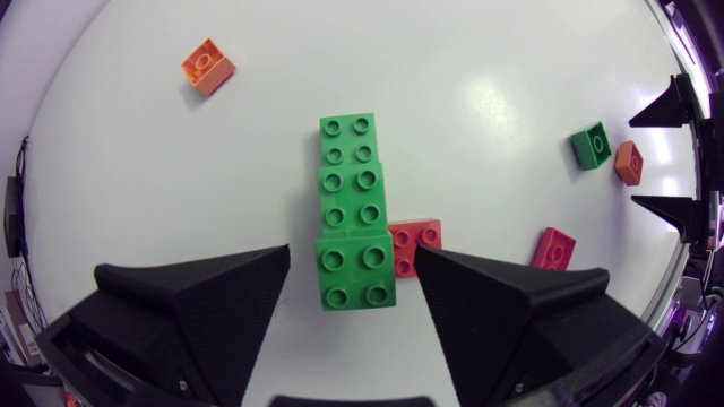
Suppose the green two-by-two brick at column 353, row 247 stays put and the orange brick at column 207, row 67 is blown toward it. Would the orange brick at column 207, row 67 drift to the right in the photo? Yes.
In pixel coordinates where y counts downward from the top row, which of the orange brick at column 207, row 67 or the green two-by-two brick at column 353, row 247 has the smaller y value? The orange brick.
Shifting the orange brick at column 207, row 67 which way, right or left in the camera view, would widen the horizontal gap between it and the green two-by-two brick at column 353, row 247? Left.
